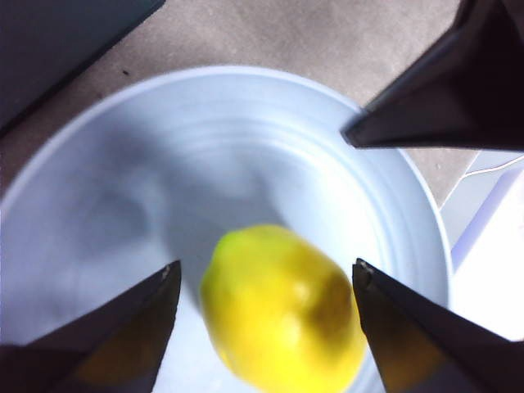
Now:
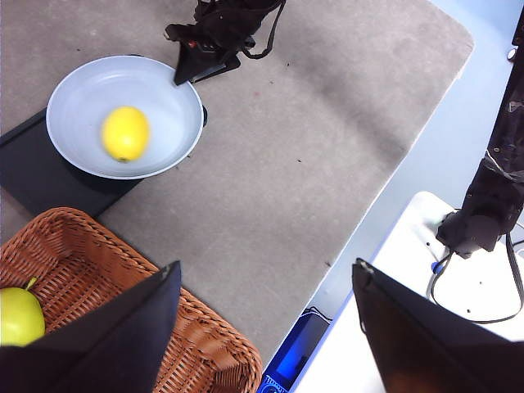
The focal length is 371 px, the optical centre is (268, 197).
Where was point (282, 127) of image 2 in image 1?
[317, 24]
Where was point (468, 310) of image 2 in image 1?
out of view
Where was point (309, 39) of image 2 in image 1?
out of view
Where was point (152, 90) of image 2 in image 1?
out of view
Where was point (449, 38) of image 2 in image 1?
out of view
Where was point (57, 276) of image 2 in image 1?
out of view
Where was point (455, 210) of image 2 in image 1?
out of view
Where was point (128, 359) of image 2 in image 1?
on the gripper
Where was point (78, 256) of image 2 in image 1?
out of view
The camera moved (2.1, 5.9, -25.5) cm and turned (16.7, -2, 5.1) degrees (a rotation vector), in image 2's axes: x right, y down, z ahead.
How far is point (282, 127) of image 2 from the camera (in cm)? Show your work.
Same point in image 1: (317, 24)
Lens distortion: small
Without the rotation = (317, 24) rotated by (-16.7, 2, -5.1) degrees = (316, 139)
Shift in x = 316 − 282 = 34 px
Pixels from centre = 316 − 268 = 48 px
Depth = (focal length × move right − pixels from centre × move ahead) ÷ shift = (371 × 2.1 − 48 × (-25.5)) ÷ 34 = (779.1 − (-1224)) ÷ 34 = 2003.1 ÷ 34 = 58.9 cm
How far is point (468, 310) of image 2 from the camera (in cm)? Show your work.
Same point in image 1: out of view, so can't triangulate
Depth ≈ 52.7 cm
